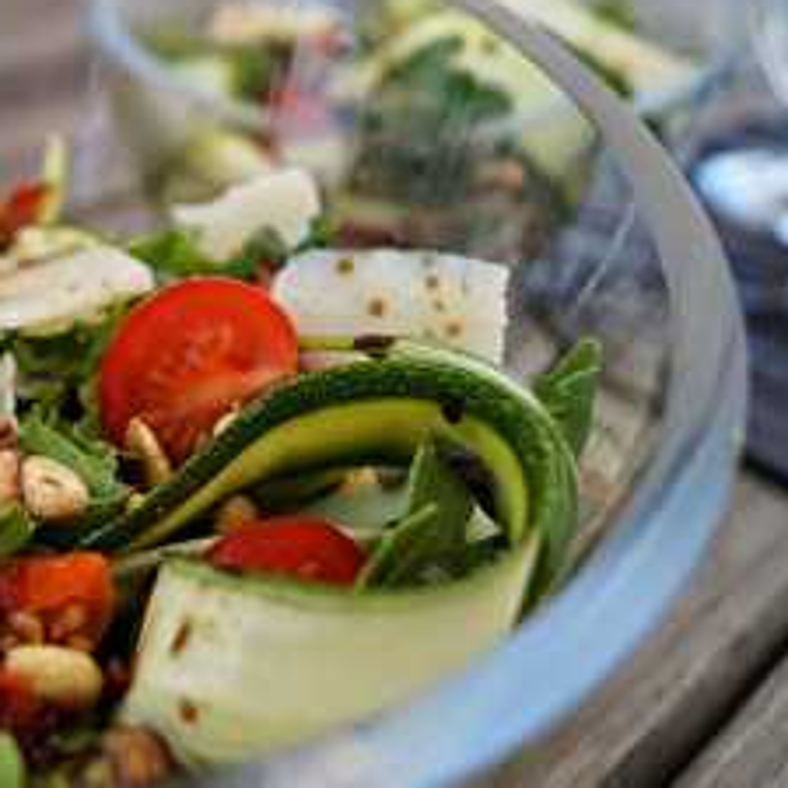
**Length of the red tomato piece at (194, 358) (longest side) (meters)? Tell me briefly.**
0.027 m or so.

**Estimate how far the sun-dried tomato piece at (26, 607) lies from the red tomato piece at (194, 358) in the physical scene. [meters] Tell me briefly.**
0.050 m

**Please report the distance between the lens and the sun-dried tomato piece at (26, 607). [meters] Answer in a sentence.**
The camera is 0.344 m from the sun-dried tomato piece at (26, 607).

**In this picture, how far from the camera is the red tomato piece at (194, 358) (meters)? Tell me briefly.**
Depth: 0.379 m.

